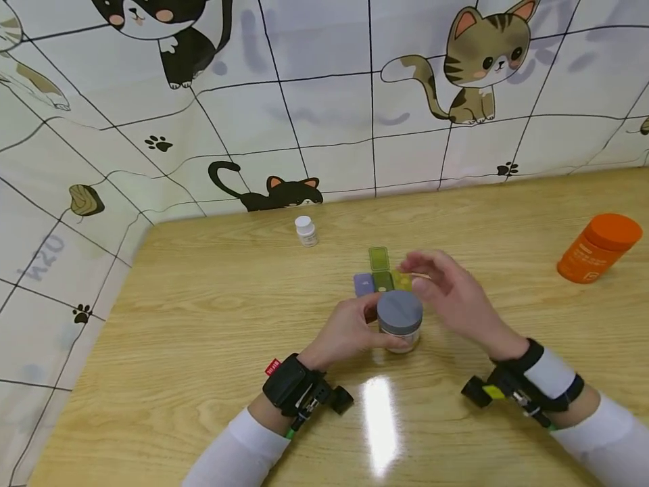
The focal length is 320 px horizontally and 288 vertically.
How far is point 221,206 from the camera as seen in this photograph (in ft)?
2.201

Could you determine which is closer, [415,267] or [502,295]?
[415,267]

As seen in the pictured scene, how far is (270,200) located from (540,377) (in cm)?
51.8

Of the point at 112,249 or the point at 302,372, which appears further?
the point at 112,249

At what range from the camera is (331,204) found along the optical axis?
64.9 centimetres

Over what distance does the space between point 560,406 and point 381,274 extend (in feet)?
0.893

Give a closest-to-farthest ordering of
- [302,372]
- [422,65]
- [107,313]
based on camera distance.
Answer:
[302,372], [422,65], [107,313]

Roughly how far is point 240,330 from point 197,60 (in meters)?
0.399

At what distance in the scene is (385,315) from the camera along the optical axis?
361mm

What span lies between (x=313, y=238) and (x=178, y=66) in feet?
1.067

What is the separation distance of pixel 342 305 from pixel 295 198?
1.018ft

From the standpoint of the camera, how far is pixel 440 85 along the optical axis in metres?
0.431

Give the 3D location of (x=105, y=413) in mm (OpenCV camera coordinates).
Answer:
(-302, 261, 448)

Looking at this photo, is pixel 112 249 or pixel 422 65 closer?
pixel 422 65

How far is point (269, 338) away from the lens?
475 millimetres

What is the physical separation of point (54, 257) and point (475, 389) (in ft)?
1.925

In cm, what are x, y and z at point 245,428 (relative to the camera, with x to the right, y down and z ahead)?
(-8.3, 21.6, 33.7)

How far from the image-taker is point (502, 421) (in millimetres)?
356

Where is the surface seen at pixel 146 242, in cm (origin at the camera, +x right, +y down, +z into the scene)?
(-35.6, -0.1, 65.2)

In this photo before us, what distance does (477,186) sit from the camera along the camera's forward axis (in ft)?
1.981

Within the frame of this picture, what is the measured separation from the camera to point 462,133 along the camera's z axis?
0.504 m

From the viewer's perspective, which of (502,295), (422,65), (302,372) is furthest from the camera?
(502,295)

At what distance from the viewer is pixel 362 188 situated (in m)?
0.610
